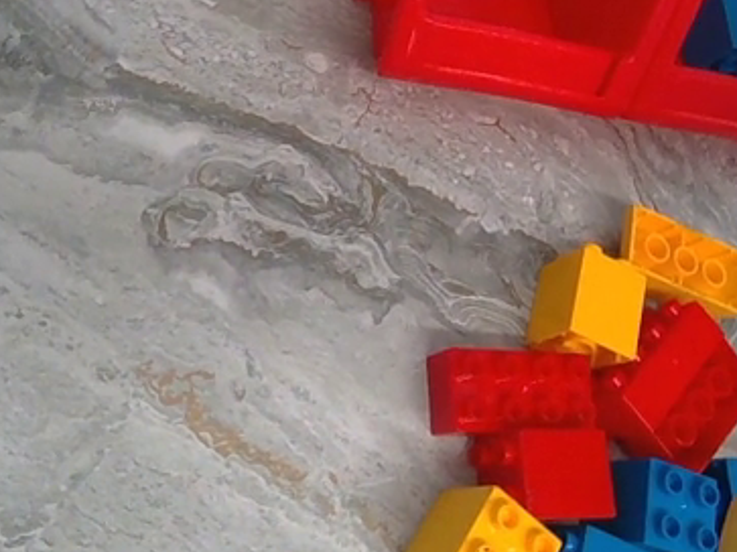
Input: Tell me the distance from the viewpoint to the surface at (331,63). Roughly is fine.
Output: 35 centimetres
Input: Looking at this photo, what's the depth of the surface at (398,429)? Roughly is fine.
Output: 31 centimetres
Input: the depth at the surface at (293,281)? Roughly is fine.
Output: 31 centimetres
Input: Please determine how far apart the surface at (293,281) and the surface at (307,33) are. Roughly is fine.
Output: 11 centimetres
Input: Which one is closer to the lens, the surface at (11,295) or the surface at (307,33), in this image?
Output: the surface at (11,295)
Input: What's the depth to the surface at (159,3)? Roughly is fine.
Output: 32 centimetres
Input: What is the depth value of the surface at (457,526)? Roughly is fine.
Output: 28 centimetres
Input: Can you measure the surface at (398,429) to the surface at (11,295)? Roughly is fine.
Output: 15 centimetres
